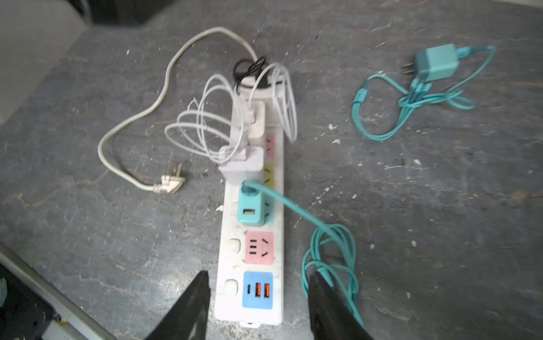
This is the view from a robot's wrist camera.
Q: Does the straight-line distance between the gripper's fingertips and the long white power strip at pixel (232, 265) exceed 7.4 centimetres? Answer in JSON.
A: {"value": true}
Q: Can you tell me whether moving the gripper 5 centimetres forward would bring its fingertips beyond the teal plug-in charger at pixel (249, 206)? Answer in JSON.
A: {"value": false}
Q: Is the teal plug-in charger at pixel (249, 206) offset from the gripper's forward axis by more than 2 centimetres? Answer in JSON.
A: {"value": true}
